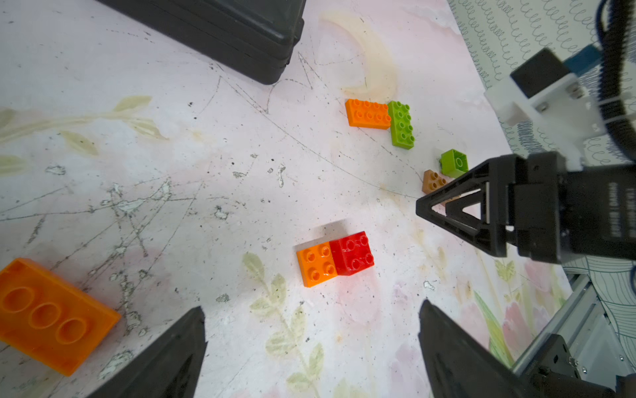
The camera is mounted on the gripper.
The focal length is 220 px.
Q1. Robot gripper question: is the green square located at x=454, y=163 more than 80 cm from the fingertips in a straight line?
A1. no

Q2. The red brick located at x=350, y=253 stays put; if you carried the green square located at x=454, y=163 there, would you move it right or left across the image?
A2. left

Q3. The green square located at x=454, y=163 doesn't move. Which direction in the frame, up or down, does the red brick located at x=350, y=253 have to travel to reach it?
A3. up

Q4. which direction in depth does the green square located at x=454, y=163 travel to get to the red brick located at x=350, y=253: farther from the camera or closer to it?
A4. closer

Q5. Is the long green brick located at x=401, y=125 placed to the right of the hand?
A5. yes

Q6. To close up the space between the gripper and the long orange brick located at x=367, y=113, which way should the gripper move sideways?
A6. right

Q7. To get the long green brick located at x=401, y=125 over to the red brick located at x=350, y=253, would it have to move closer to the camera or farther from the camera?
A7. closer

